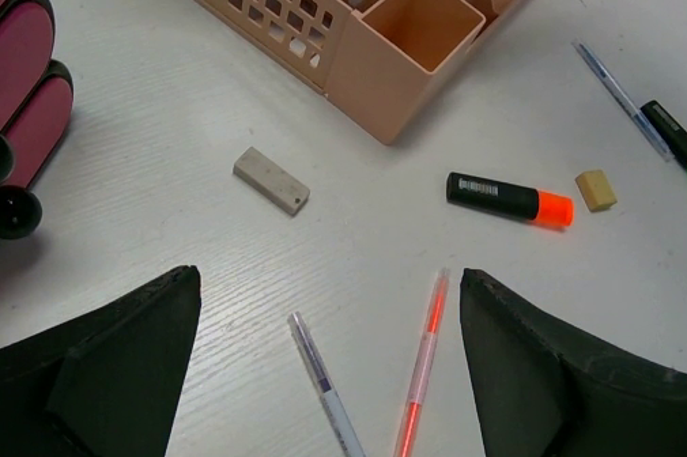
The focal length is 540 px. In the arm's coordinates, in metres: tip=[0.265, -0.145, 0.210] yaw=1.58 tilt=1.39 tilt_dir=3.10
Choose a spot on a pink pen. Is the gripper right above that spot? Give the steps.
Pink pen: pixel (440, 295)
Spot straight below the gripper: (246, 402)
Gap right in the picture ≈ 0.128 m
Gap up in the picture ≈ 0.079 m
Picture right, in the arm's axes = (cos(yaw), sin(yaw)) = (cos(1.58), sin(1.58)) = (-0.009, 1.000)
Picture up, in the arm's axes = (-sin(yaw), cos(yaw)) = (-1.000, -0.009)
Move = gap right · picture right + gap up · picture up = 0.128 · (-0.009, 1.000) + 0.079 · (-1.000, -0.009) = (-0.080, 0.127) m
Goal = tip + move = (0.265, -0.145) + (-0.080, 0.127) = (0.185, -0.018) m
Distance to move = √((-0.080)² + 0.127²) = 0.150 m
Lined up (within 0.02 m)? 0.150 ≥ 0.02, so no
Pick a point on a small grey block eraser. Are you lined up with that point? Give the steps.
Small grey block eraser: pixel (252, 167)
Spot straight below the gripper: (246, 402)
Gap right in the picture ≈ -0.013 m
Gap up in the picture ≈ 0.154 m
Picture right, in the arm's axes = (cos(yaw), sin(yaw)) = (cos(1.58), sin(1.58)) = (-0.009, 1.000)
Picture up, in the arm's axes = (-sin(yaw), cos(yaw)) = (-1.000, -0.009)
Move = gap right · picture right + gap up · picture up = -0.013 · (-0.009, 1.000) + 0.154 · (-1.000, -0.009) = (-0.154, -0.014) m
Goal = tip + move = (0.265, -0.145) + (-0.154, -0.014) = (0.111, -0.159) m
Distance to move = √((-0.154)² + (-0.014)²) = 0.155 m
Lined up (within 0.02 m)? 0.155 ≥ 0.02, so no
